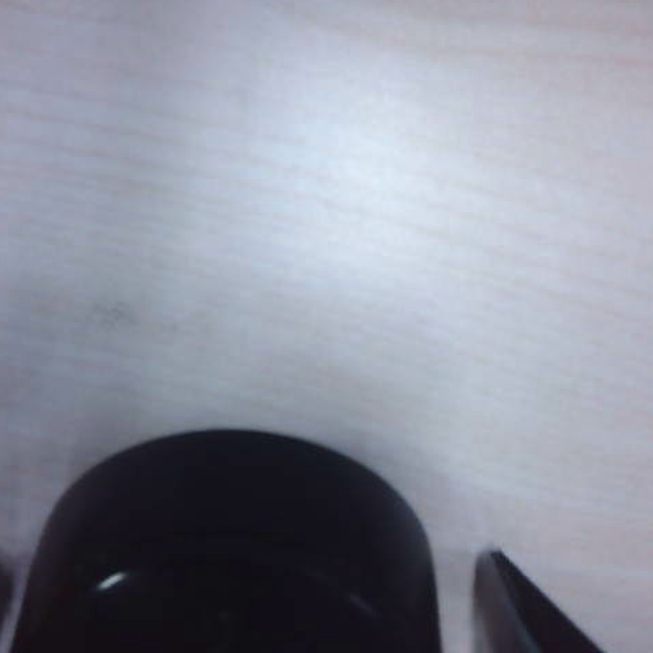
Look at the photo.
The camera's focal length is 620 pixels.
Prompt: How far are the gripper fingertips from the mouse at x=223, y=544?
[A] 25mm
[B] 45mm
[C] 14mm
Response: [A] 25mm

